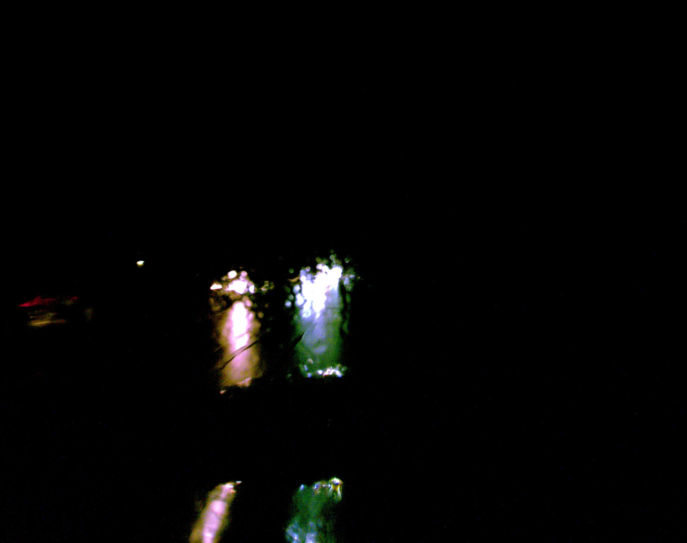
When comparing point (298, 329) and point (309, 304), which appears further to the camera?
point (309, 304)

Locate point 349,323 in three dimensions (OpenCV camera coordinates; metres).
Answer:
(0.05, 1.62, 7.97)

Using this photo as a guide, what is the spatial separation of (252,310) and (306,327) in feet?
14.1

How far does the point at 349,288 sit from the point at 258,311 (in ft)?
53.7

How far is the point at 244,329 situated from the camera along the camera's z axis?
714 cm

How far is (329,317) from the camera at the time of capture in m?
9.01

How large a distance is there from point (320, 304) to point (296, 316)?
12.0 ft

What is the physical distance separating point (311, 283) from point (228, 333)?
21.7 m

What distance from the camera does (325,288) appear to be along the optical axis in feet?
82.7

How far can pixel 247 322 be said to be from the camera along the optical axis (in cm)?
811

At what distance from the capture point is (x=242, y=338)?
6332 millimetres

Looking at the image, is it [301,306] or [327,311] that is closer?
[327,311]

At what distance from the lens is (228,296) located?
15200 millimetres

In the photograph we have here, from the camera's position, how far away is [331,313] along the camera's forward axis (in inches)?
393

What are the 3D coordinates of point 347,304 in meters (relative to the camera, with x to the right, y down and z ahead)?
(-0.02, 1.66, 12.36)

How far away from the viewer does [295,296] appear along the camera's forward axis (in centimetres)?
1721

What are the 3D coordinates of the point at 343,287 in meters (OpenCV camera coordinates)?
(-0.50, 1.90, 28.02)

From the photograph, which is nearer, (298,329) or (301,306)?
(298,329)

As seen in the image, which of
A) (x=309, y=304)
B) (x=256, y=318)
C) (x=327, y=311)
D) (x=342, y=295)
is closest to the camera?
(x=256, y=318)

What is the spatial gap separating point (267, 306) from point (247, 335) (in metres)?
5.40

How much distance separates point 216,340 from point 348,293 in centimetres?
1409

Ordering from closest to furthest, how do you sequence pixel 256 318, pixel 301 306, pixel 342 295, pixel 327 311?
pixel 256 318 < pixel 327 311 < pixel 301 306 < pixel 342 295

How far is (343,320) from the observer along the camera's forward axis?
828cm
